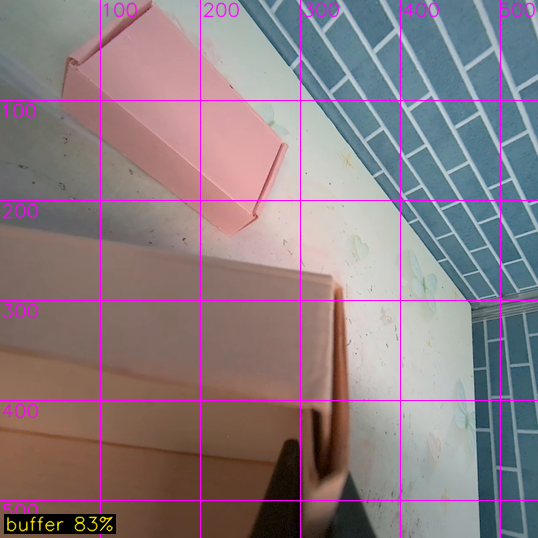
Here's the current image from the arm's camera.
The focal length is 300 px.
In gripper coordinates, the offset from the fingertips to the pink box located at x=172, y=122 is 9.8 cm to the left, 8.5 cm up and 19.5 cm forward.
